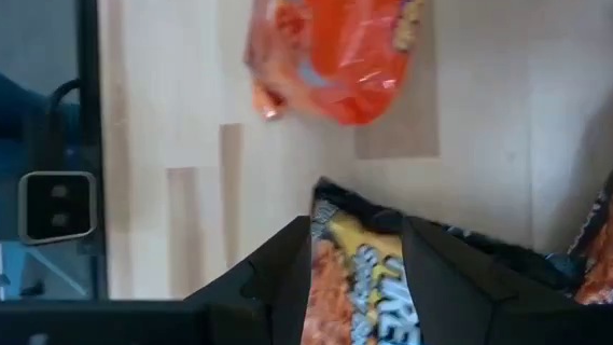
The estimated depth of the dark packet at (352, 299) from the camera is 161 millimetres.
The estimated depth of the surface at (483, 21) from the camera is 177 millimetres.
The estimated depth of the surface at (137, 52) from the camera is 249 millimetres.
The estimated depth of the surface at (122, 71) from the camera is 252 millimetres.
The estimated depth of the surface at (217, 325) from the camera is 39 millimetres.
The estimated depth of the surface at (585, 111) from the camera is 161 millimetres.
